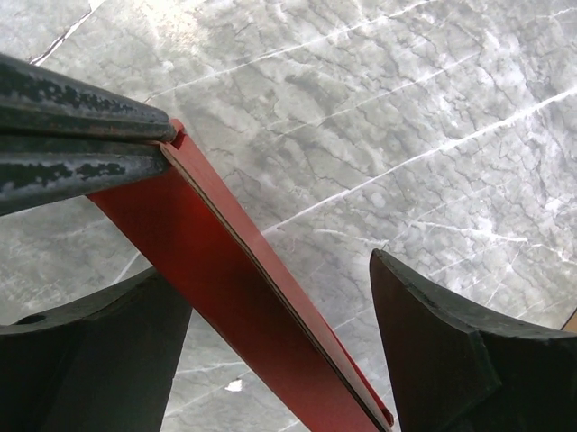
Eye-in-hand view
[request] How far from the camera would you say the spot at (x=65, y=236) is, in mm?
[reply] Around 157 mm.
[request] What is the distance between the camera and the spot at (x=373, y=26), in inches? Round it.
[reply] That's 7 in.
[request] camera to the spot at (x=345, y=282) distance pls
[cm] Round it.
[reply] 20 cm or so.
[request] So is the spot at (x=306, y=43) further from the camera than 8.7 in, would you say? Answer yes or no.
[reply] no
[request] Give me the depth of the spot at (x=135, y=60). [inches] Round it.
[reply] About 6 in.
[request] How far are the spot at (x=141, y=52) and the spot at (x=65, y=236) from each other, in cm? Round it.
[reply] It's about 9 cm.
